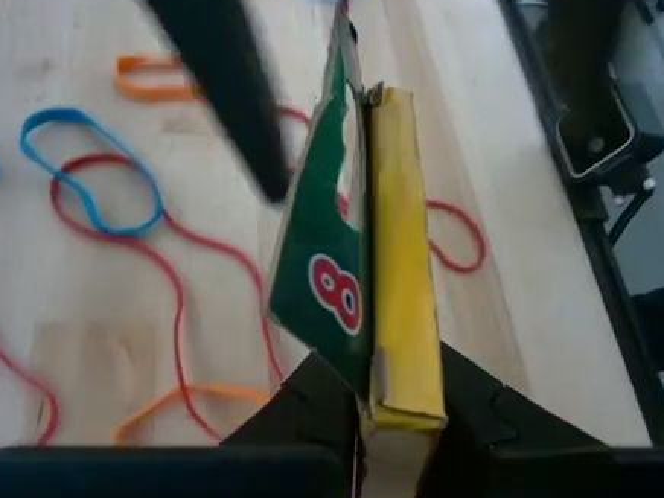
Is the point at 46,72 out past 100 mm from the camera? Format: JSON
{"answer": true}
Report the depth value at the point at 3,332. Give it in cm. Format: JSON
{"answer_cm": 18.0}
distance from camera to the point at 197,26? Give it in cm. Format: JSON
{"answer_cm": 6.7}
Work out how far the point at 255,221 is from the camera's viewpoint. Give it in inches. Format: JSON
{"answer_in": 9.0}
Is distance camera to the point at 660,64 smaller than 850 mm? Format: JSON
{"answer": false}
